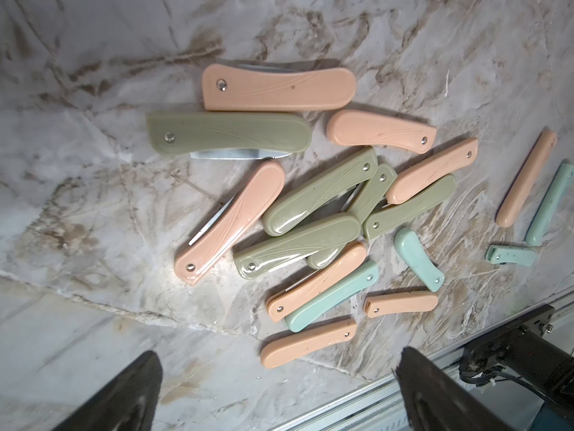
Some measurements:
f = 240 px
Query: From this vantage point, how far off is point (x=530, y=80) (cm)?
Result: 23.7 cm
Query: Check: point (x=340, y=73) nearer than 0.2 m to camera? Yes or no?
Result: Yes
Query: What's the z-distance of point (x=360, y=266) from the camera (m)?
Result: 0.220 m
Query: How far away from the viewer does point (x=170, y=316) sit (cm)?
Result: 17.2 cm
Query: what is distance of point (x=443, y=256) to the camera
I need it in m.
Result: 0.273 m
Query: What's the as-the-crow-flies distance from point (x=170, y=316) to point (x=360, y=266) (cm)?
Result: 16.1 cm
